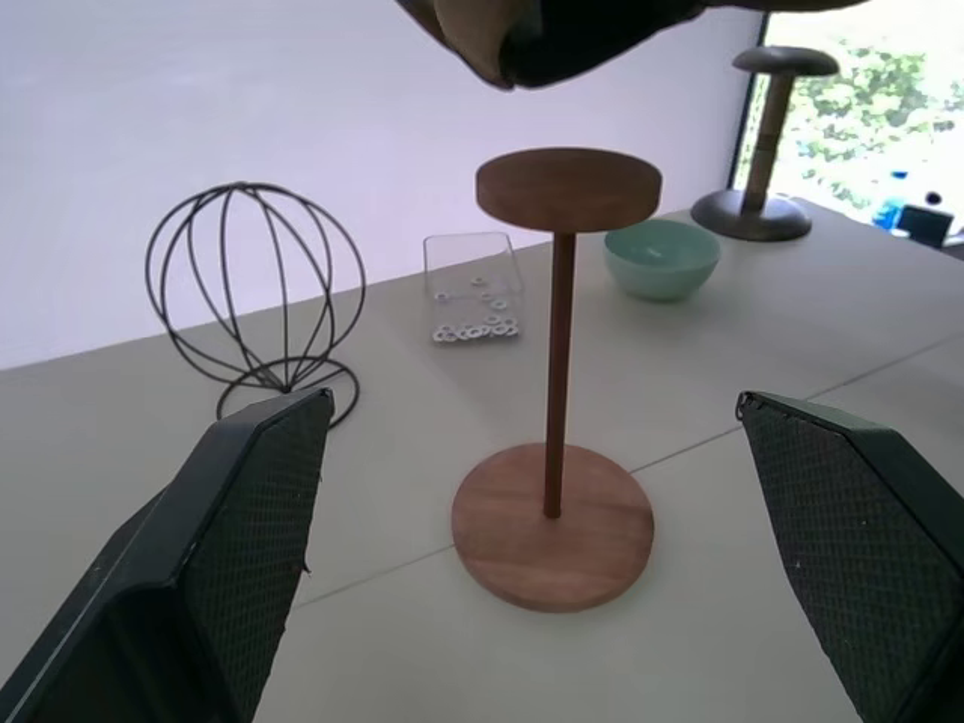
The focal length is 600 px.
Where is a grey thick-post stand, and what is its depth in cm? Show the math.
Location: (771, 152)
Edges: (747, 239), (781, 46)
Span in the image = sqrt((781 - 747)^2 + (239 - 46)^2) = 196 px
Physical span: about 22.8 cm
Distance = focal length * physical span / span in the image = 600 * 22.8 / 196 = 69.8 cm
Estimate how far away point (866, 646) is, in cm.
7.0
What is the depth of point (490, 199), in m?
0.257
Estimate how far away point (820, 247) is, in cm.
75.9
